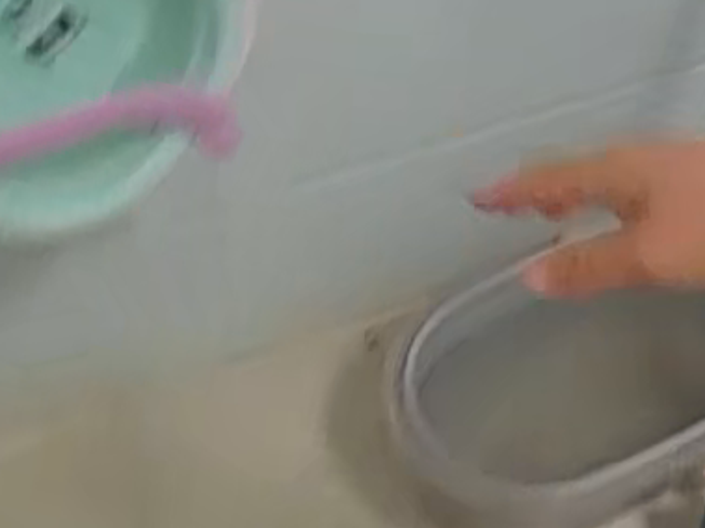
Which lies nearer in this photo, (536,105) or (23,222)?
(23,222)

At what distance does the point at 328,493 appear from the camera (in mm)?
1188

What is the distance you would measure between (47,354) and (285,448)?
9.45 inches

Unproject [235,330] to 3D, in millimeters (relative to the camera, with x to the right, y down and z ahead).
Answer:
(-117, 64, 1242)

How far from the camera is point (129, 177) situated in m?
0.817

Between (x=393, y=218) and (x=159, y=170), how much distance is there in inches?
18.03

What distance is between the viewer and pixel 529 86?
1186 mm

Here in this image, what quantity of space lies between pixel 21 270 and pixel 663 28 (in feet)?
2.168

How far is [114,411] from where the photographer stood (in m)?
1.111

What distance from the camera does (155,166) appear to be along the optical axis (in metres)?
0.816

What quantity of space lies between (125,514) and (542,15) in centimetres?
59.0

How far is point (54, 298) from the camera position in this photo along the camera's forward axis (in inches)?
44.36

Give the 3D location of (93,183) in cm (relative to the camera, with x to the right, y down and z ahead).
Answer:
(-16.9, -5.4, 80.4)

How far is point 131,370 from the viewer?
1.138 metres

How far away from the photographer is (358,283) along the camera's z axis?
1299mm

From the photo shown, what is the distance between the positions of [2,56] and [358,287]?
22.48 inches

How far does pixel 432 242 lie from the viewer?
1.304m

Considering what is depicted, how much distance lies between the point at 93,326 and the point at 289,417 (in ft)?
0.674

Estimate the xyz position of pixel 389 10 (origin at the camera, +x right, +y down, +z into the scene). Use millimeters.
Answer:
(32, -220, 1049)
